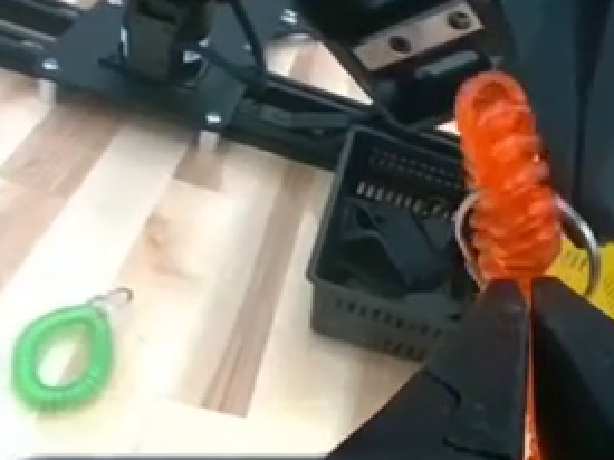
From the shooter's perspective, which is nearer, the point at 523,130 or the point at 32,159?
the point at 523,130

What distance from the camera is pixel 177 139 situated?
0.53 meters

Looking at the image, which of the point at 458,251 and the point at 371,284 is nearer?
the point at 371,284

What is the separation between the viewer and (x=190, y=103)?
51.5 cm

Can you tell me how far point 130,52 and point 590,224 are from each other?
17.67 inches

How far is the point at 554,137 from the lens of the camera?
110 mm

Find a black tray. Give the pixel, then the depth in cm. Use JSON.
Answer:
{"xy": [389, 248], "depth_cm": 44.3}

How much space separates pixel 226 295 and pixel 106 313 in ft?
0.21

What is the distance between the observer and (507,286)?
9.9cm

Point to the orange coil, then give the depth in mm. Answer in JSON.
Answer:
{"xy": [505, 248], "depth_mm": 110}

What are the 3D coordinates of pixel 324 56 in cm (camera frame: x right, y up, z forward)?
(1.7, 15.5, 65.2)

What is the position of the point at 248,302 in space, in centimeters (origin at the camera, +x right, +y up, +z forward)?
(-3.1, -4.1, 43.3)

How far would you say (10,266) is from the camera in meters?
0.41

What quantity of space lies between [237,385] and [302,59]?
334mm

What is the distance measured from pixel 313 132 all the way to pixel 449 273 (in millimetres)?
152

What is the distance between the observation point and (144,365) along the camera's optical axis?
38.8 cm

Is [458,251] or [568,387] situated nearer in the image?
[568,387]

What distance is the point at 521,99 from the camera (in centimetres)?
11.6

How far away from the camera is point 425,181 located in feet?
1.66
